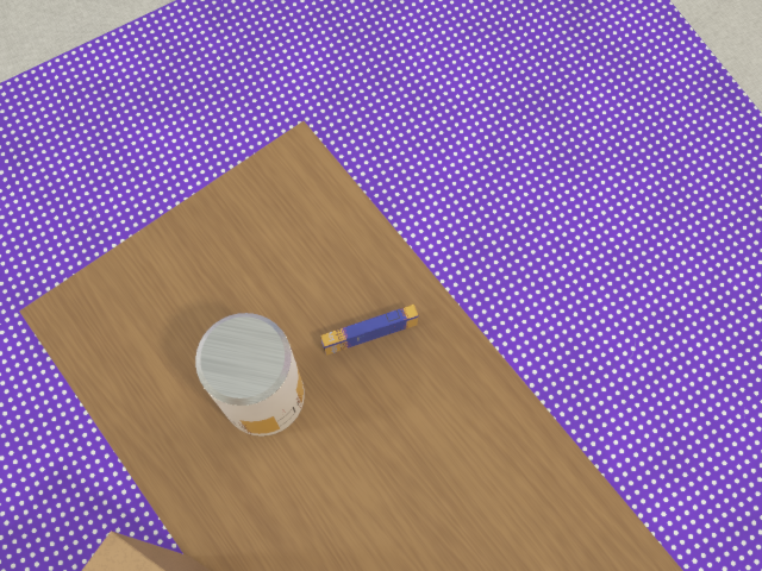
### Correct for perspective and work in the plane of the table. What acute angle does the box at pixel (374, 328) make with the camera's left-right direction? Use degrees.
19 degrees

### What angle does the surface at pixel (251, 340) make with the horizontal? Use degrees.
0 degrees

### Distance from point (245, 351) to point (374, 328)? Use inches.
5.4 inches

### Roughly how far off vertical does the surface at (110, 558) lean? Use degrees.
90 degrees

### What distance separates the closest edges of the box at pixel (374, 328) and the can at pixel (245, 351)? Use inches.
1.1 inches

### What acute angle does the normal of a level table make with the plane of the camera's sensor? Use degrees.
71 degrees

